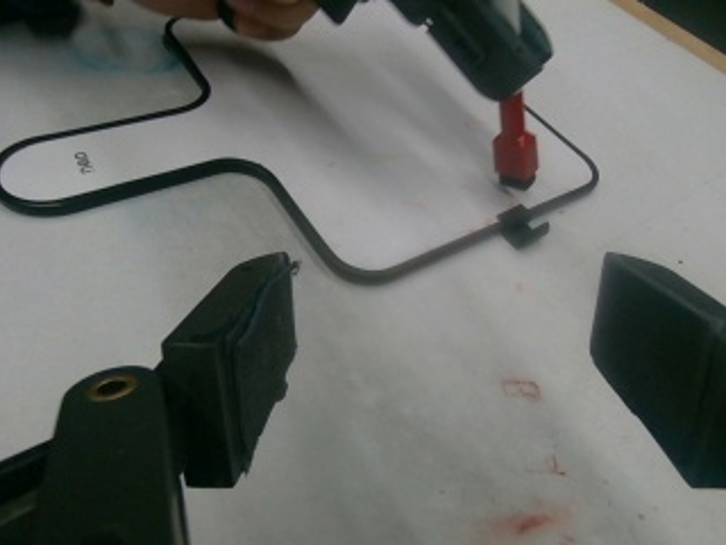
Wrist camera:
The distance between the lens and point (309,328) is 17 cm.
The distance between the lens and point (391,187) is 22 cm.
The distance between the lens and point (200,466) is 7 cm.
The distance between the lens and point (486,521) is 14 cm.
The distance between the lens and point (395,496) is 14 cm.
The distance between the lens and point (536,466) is 15 cm.
